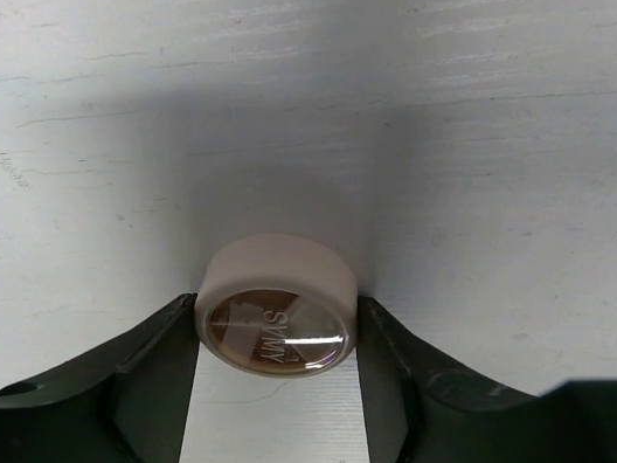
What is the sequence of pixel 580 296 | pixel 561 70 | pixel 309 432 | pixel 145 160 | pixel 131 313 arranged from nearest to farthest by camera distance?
pixel 561 70, pixel 145 160, pixel 580 296, pixel 131 313, pixel 309 432

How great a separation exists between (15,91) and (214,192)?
0.174 feet

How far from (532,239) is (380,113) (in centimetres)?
5.7

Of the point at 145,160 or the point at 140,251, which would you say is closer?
the point at 145,160

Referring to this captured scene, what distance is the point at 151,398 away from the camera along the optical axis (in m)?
0.10

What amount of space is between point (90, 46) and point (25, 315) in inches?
4.49

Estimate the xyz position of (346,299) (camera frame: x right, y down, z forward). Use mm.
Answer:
(10, 19, 127)

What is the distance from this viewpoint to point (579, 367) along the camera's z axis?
0.16 m

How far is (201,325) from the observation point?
133 millimetres

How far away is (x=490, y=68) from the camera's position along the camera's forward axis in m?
0.10

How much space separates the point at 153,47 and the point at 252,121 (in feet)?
0.09

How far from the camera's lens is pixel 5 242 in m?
0.14

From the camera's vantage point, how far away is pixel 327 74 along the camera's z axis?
102mm

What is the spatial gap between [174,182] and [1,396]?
0.07 m

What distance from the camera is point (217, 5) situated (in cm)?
9.5

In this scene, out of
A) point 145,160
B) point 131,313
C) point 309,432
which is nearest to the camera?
point 145,160

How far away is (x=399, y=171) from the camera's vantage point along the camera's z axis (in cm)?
11.6

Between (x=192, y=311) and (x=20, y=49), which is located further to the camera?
(x=192, y=311)

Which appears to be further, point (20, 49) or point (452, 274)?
point (452, 274)

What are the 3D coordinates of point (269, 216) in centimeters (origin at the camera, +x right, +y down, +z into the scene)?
(-1.1, -0.4, 12.8)

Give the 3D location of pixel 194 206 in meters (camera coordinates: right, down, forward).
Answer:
(-0.032, -0.007, 0.128)

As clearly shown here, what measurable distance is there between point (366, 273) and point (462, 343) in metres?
0.05

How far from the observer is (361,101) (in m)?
0.10
